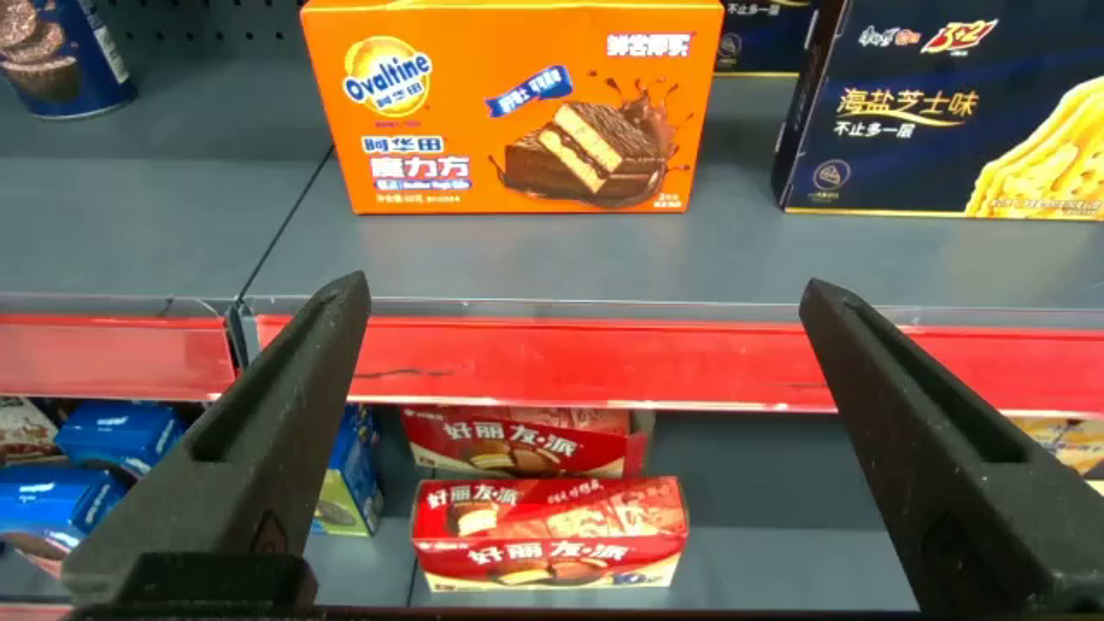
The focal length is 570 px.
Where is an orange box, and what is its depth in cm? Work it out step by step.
Position in the image: (514, 106)
Edges: (325, 106), (704, 106)
Apparent size = 704 - 325 = 379 px
Real size ≈ 17.0 cm
Depth = focal length × real size / apparent size = 570 × 17.0 / 379 = 25.6 cm
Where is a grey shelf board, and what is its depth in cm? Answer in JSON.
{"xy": [150, 190], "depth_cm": 32.0}
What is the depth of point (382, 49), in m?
0.236
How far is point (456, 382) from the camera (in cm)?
25.2
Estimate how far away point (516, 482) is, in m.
0.510
